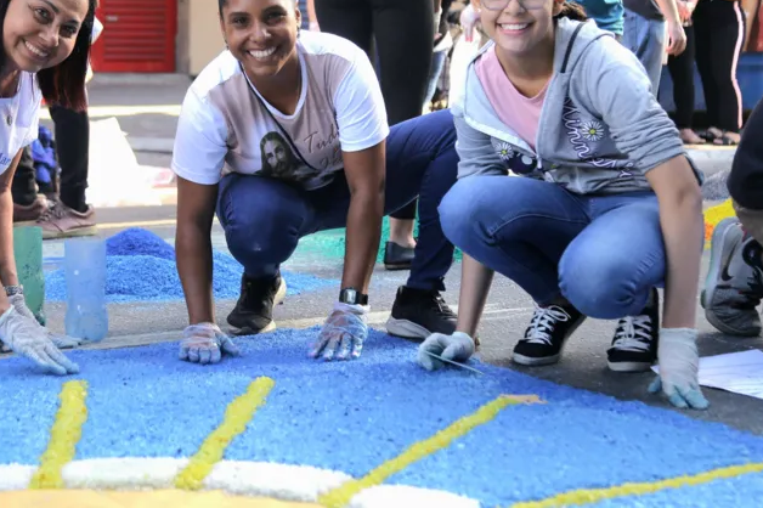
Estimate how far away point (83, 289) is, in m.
3.232
